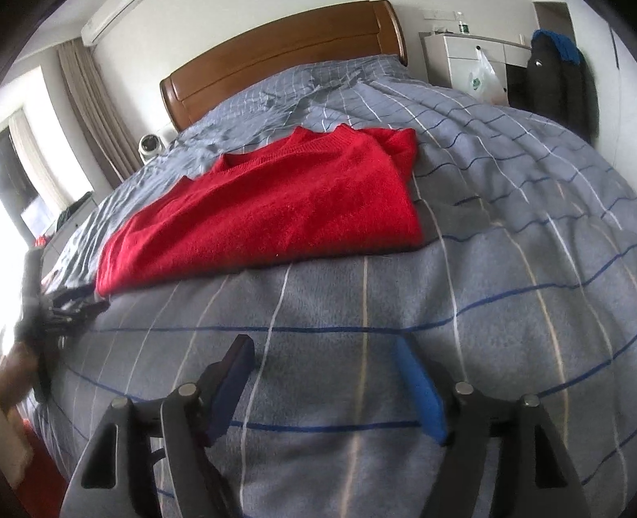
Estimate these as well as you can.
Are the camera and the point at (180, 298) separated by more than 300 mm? No.
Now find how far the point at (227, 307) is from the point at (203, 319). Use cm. About 1.9 cm.
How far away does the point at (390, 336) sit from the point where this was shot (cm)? About 11.0 cm.
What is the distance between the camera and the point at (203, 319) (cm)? About 14.5 cm.
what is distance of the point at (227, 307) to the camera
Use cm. About 14.9 cm.
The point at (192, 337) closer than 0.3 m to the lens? Yes.
